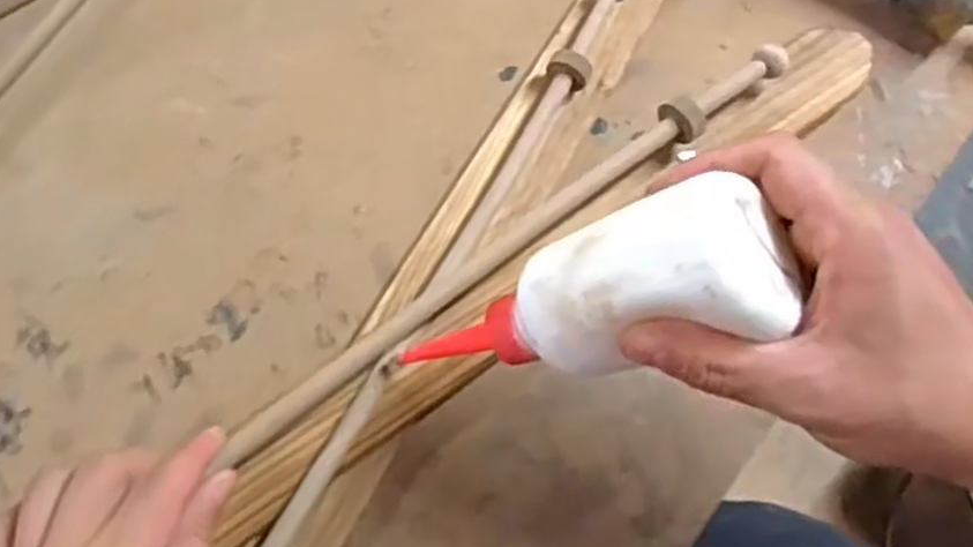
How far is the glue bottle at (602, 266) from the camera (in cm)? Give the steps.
Endpoints: (397, 358), (802, 280)
True size ≈ 16.3 cm
Size in pixels = √((802 − 397)² + (358 − 280)²) = 412 px
Focal length ≈ 910 px
Depth = focal length × true size ÷ size in pixels = 910 × 16.3 ÷ 412 = 36.0 cm
